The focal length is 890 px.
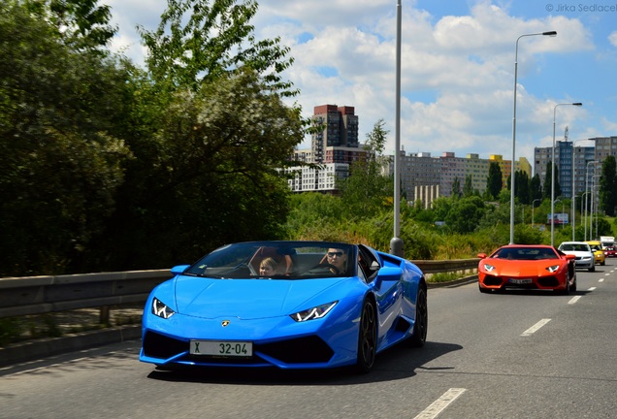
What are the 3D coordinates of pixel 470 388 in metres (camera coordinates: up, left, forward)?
(-1.39, -1.26, 6.91)

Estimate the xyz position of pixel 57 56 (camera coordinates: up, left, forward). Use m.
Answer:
(2.43, 3.99, 14.12)

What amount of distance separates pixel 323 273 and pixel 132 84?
41.8 ft

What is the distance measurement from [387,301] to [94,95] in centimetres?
889

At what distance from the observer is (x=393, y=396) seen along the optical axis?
6.48m

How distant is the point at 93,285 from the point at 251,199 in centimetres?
1147

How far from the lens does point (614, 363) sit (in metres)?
8.57

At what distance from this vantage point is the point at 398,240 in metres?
22.2

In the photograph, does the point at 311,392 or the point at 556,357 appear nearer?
the point at 311,392

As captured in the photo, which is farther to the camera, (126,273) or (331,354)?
(126,273)

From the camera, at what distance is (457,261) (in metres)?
29.2

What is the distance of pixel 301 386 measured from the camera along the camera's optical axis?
22.5ft

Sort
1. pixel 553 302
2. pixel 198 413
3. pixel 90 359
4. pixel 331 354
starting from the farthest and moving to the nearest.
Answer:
pixel 553 302
pixel 90 359
pixel 331 354
pixel 198 413

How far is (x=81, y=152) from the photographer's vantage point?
1401cm

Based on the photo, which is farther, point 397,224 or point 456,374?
point 397,224

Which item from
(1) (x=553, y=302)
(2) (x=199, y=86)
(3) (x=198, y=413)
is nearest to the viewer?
(3) (x=198, y=413)

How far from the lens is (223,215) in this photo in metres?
20.8

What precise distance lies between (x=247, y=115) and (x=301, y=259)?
34.3 feet

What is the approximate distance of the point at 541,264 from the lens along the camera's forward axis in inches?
800

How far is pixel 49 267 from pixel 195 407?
34.0 ft

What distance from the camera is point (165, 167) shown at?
19.0m

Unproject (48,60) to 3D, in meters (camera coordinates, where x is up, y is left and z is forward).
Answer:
(2.33, 4.08, 13.88)

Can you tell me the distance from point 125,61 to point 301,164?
5.90 meters
